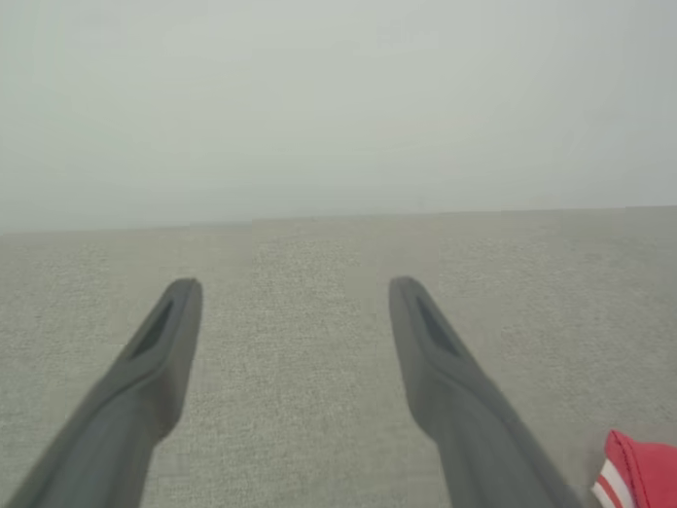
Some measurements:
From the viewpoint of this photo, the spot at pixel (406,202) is 0.68 m away.
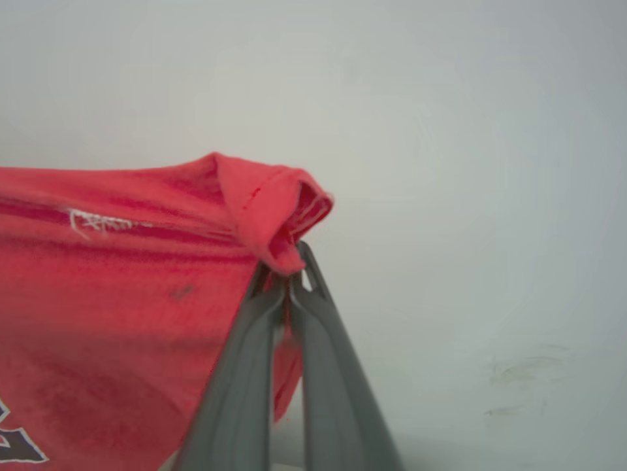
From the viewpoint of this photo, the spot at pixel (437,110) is 0.35 m away.
